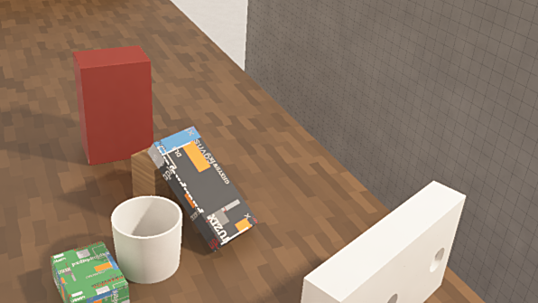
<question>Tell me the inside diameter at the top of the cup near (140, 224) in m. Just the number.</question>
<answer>0.060</answer>
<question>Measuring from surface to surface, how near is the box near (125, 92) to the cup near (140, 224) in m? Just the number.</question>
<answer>0.161</answer>
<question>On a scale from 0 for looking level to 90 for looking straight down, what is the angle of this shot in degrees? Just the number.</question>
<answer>30</answer>
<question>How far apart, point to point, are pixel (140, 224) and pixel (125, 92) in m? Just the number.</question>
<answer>0.179</answer>
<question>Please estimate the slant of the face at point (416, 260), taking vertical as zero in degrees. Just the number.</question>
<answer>0</answer>
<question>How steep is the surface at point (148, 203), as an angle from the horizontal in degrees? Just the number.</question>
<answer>89</answer>
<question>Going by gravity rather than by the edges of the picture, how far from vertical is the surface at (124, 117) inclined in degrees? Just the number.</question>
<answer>0</answer>
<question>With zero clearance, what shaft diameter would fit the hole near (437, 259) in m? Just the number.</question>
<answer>0.024</answer>
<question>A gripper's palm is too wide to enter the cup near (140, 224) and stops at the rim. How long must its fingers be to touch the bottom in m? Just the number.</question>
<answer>0.053</answer>
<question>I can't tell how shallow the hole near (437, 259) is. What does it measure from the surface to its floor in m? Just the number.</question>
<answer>0.005</answer>
